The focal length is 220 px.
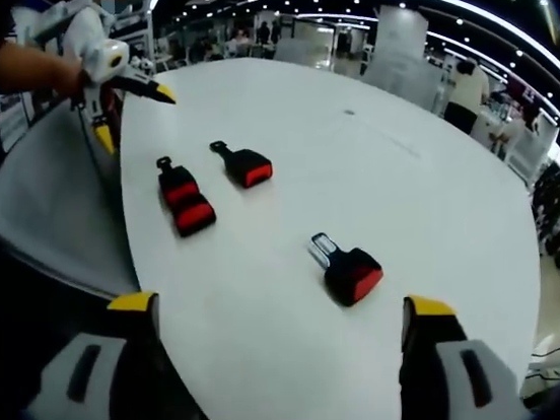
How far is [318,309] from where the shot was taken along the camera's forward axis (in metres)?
0.199

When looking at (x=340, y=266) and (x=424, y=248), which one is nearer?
(x=340, y=266)

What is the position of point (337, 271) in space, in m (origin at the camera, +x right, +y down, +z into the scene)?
(0.057, 0.061, 0.202)

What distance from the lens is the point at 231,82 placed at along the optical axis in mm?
823

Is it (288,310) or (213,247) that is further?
(213,247)

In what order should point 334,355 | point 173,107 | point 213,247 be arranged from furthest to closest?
point 173,107 → point 213,247 → point 334,355

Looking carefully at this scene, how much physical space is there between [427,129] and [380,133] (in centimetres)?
29.9

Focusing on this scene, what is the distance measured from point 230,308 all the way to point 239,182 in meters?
0.183

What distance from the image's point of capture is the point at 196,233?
0.254 meters

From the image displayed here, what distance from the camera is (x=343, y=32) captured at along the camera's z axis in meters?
3.143

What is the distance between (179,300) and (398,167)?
440 millimetres

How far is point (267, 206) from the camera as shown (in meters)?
0.293

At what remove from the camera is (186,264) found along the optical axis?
0.733 feet

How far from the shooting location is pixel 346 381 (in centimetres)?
14.5

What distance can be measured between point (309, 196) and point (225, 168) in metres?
0.148

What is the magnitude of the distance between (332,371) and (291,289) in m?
0.097

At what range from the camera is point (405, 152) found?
44.3 centimetres

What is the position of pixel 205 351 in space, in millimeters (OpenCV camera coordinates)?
(-68, 133, 160)

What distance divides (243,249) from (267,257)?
0.029 meters

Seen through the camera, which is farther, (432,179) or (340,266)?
(432,179)

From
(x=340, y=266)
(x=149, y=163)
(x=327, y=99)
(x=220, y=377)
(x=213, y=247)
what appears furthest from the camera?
(x=327, y=99)

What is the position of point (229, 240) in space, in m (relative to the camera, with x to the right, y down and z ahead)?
(-0.060, 0.037, 0.250)

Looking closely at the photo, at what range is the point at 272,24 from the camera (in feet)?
11.024
